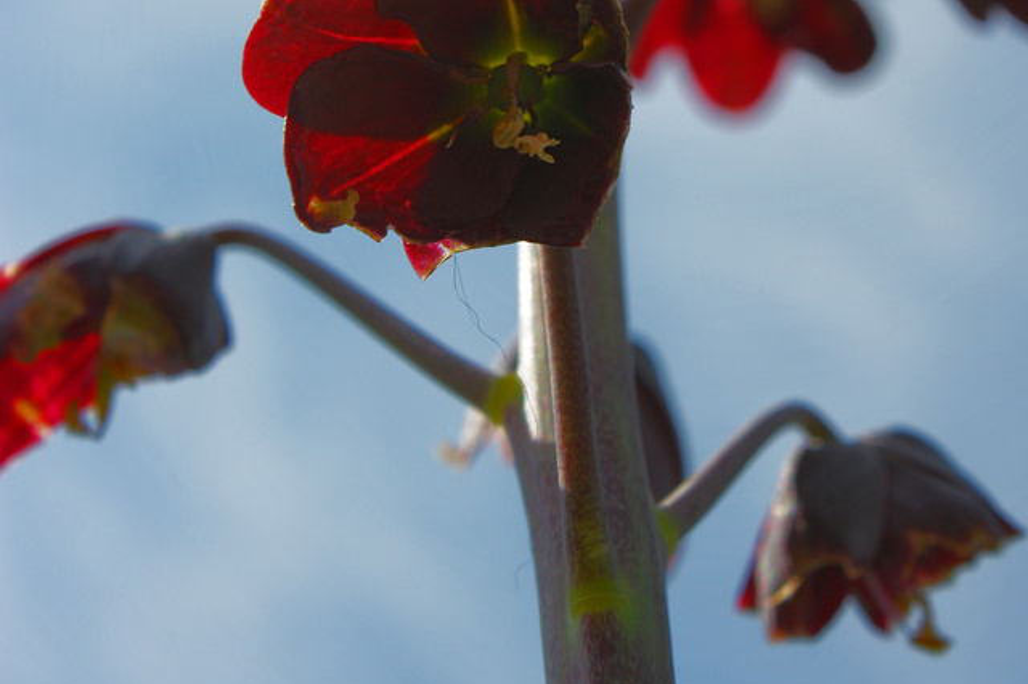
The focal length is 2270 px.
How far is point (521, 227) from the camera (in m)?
0.161
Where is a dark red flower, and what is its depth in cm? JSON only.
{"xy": [445, 90], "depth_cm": 16.8}
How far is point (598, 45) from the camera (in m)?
0.158
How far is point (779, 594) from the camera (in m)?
0.210
